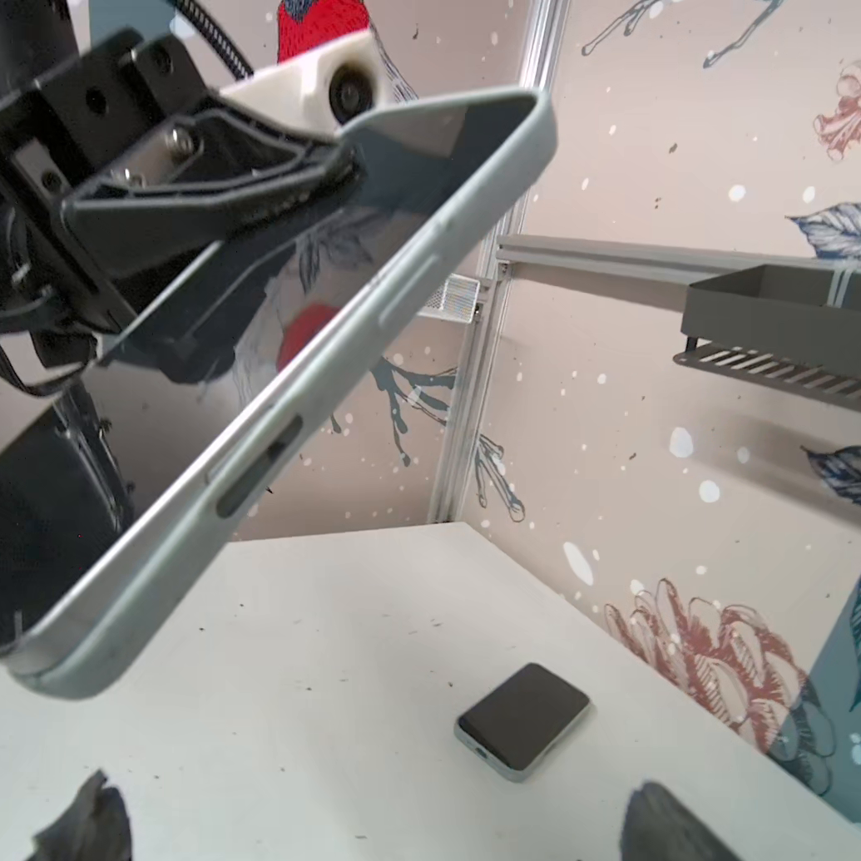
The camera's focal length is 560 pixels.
relative position of the pale phone case at pixel <278, 433> wrt fingertips in gripper coords
(Unit: inches) Round it. Count right and down and forward as positive. -1, -2, 1
